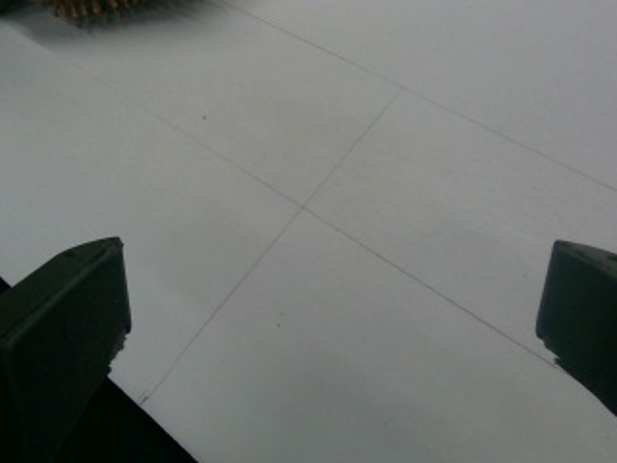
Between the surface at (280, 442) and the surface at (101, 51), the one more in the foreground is the surface at (280, 442).
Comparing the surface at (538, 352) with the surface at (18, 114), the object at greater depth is the surface at (18, 114).
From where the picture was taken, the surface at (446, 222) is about 19.5cm away.
